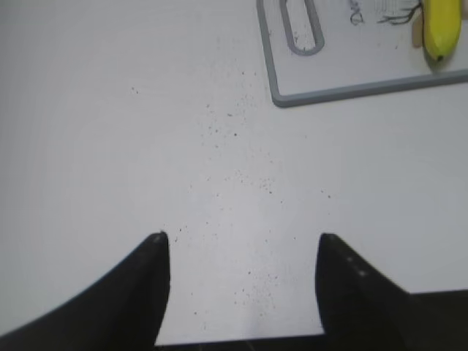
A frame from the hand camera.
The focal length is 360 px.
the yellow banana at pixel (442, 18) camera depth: 36.5 centimetres
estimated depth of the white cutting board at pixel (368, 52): 39.4 centimetres
